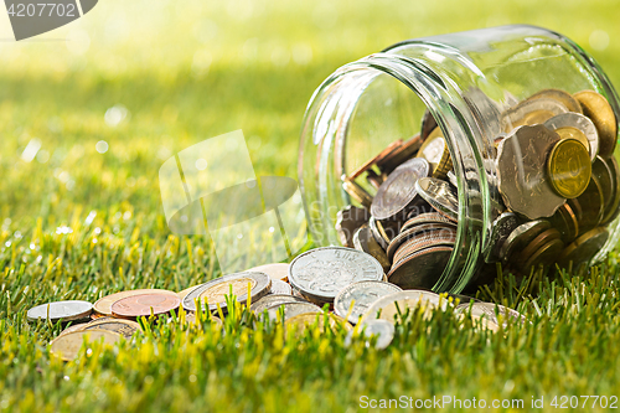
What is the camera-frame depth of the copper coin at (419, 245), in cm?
52.9
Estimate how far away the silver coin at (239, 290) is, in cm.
52.8
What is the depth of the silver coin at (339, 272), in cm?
53.3
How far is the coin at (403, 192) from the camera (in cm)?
54.7
